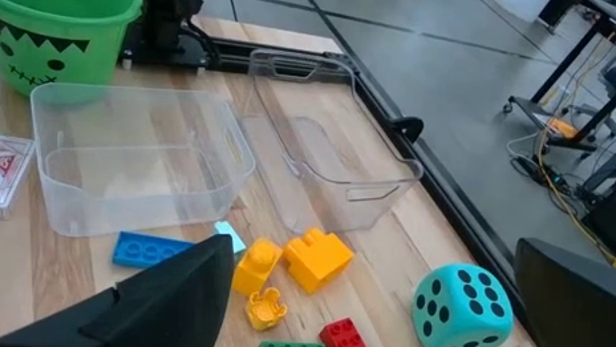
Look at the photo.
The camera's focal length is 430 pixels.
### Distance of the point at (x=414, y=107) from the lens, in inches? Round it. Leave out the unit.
124

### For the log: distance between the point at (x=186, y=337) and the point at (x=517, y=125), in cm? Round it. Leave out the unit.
401

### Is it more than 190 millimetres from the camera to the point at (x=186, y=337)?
no

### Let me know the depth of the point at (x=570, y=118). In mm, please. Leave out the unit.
3605

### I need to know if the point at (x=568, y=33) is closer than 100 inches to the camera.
no

